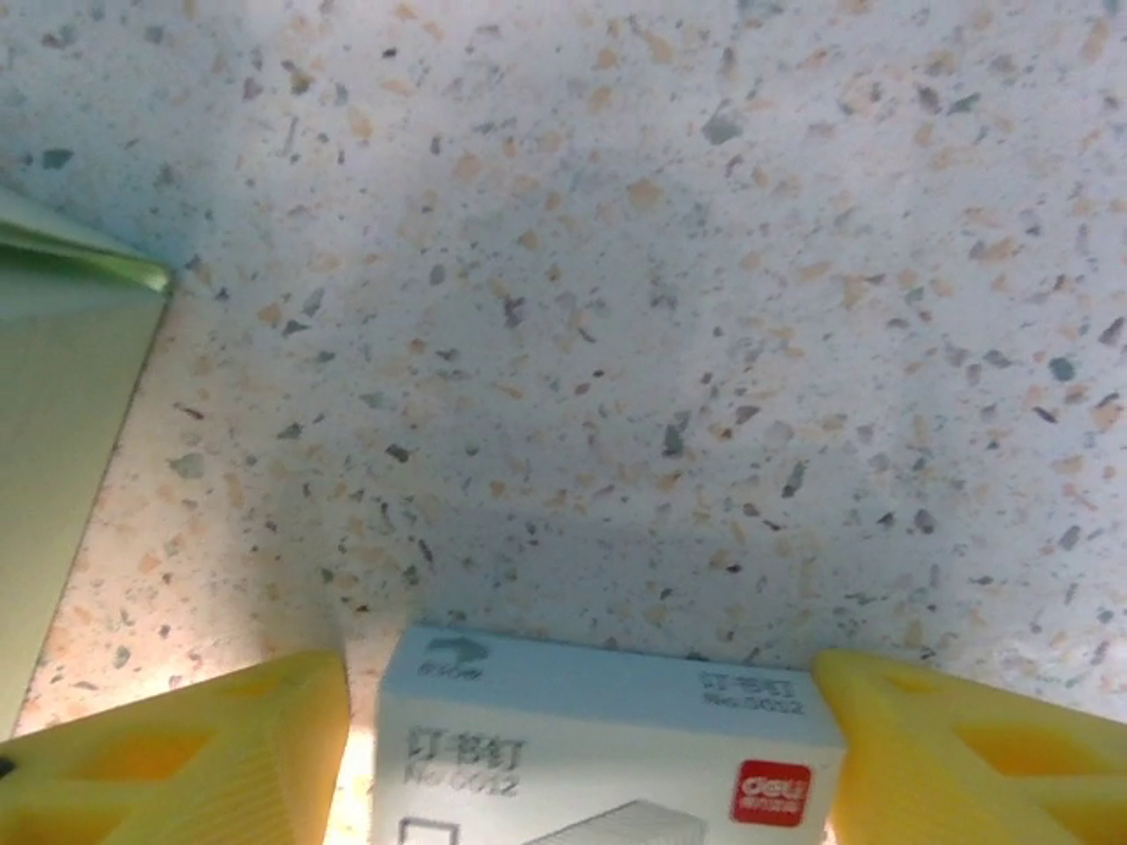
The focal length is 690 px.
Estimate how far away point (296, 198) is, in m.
0.081
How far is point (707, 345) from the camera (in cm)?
8.4
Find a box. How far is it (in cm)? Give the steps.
Pixel: (515, 740)
Endpoints: (377, 735), (840, 735)
Apparent size = 840 - 377 = 463 px
Real size ≈ 5.3 cm
Depth = focal length · real size / apparent size = 690 · 5.3 / 463 = 7.9 cm
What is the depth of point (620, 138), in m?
0.079
